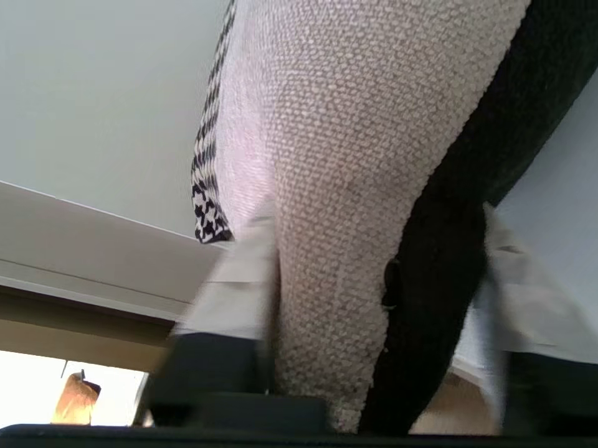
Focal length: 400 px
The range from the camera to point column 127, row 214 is 535mm.
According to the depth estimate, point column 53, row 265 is 520mm from the camera.
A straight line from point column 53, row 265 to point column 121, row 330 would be 196mm long.
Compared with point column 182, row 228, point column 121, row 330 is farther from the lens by 118mm.
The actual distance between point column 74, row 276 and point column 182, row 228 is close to 142mm.
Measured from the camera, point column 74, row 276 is 528mm away.
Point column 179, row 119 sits 541mm from the camera.
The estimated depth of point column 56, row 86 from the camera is 494mm.
